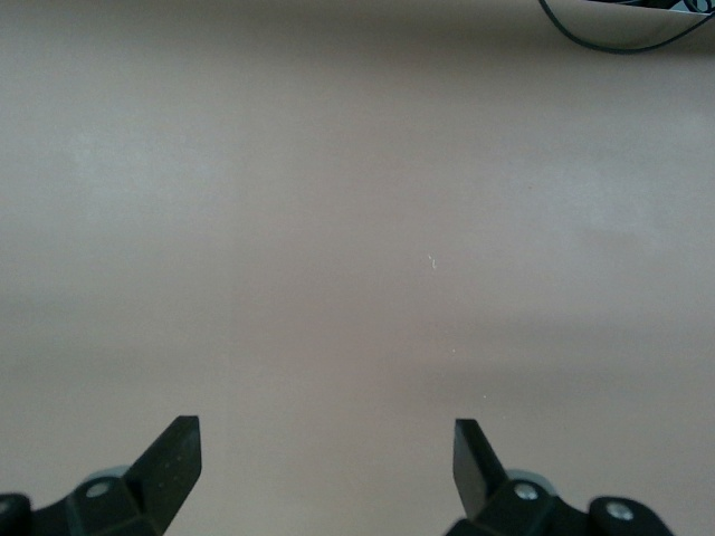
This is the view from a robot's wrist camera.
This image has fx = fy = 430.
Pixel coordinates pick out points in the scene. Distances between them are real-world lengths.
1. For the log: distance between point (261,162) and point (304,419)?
~343 millimeters.
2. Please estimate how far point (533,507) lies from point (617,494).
~657 millimeters.
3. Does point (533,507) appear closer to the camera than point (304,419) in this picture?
Yes.
